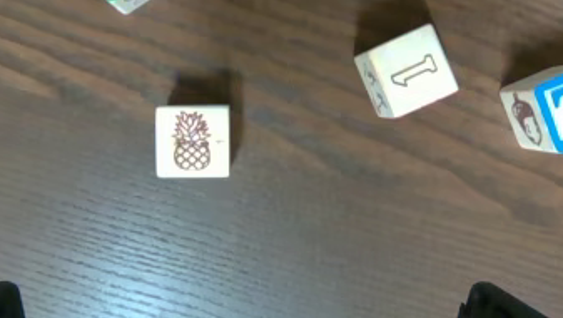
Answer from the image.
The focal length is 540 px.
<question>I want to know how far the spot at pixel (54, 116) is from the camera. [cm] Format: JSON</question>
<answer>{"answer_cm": 24.7}</answer>
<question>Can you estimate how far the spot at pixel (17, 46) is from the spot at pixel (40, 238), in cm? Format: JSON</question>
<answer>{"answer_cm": 9.1}</answer>
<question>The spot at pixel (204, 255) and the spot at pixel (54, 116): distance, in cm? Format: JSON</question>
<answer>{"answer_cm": 9.6}</answer>
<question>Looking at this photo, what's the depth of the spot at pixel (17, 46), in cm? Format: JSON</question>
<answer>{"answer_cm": 24.2}</answer>
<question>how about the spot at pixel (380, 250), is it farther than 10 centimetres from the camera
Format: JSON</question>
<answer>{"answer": true}</answer>
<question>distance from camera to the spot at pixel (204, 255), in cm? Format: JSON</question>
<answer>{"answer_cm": 25.8}</answer>
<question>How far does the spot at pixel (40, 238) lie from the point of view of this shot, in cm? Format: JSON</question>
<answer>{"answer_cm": 25.1}</answer>
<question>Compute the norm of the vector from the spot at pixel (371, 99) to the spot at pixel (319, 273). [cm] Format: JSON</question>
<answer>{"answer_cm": 8.5}</answer>
